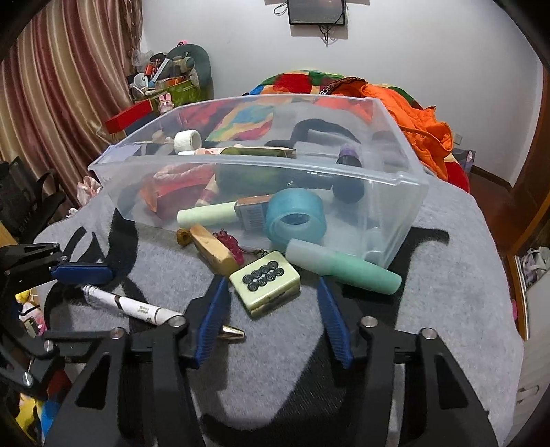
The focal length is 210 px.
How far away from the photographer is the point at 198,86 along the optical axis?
144.2 centimetres

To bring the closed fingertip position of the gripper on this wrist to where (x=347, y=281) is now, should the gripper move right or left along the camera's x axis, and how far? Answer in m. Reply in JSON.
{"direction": "right", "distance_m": 0.042}

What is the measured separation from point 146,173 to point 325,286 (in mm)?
127

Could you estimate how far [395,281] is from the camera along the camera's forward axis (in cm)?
10.4

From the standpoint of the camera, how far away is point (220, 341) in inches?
4.11

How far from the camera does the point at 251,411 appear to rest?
0.248 feet

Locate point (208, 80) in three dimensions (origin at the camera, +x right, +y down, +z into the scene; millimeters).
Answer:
(-542, -1286, 1460)

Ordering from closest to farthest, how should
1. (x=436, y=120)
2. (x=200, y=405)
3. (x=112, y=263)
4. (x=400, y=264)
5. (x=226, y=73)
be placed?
(x=200, y=405) < (x=400, y=264) < (x=112, y=263) < (x=436, y=120) < (x=226, y=73)

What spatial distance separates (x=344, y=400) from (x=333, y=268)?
7.4 centimetres

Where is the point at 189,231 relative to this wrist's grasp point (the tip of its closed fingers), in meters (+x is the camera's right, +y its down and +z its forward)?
(-0.062, -0.035, 0.023)

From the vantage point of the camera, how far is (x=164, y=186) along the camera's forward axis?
4.76 inches

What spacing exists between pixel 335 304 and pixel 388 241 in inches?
1.76

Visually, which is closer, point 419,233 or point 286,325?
point 286,325

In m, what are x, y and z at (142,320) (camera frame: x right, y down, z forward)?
(-0.085, 0.061, 0.113)

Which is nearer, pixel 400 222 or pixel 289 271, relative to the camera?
pixel 400 222

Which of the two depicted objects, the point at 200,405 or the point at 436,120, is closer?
the point at 200,405

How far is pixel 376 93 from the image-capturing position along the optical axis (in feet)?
1.157

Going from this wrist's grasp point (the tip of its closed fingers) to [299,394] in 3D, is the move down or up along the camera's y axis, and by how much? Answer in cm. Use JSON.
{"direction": "down", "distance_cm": 4.5}

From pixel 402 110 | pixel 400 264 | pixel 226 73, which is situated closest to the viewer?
pixel 400 264

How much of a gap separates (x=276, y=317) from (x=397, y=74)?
5.837 feet

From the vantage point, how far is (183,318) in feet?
0.247

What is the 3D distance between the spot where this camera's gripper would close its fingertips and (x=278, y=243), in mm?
28

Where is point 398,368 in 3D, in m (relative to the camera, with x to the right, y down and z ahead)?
(0.070, 0.076, 0.082)

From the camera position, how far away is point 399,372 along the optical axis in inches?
3.16

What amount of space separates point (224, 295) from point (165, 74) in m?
2.015

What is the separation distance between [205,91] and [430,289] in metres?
2.051

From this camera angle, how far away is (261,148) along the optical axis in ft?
0.575
